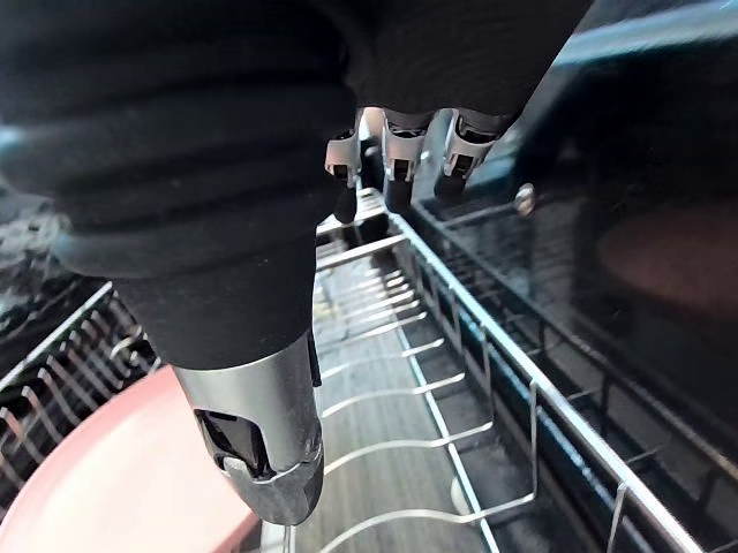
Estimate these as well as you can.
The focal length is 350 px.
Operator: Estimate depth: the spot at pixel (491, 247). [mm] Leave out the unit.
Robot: 213
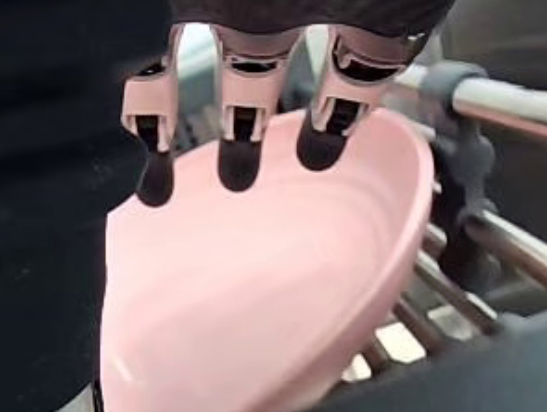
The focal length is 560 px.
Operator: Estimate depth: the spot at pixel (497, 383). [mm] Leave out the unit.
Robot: 43
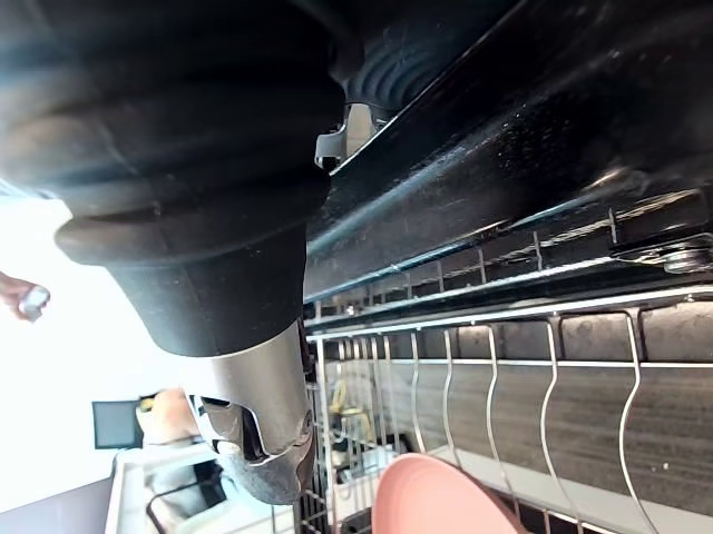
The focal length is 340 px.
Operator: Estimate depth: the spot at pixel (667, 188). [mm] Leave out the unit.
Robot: 86
